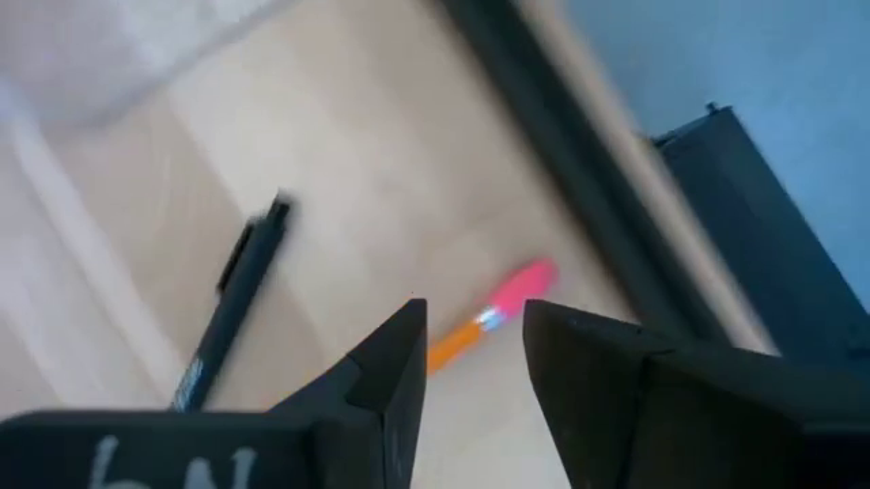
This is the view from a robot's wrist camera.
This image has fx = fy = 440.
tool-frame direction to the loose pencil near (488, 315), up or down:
down
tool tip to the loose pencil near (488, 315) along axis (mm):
45
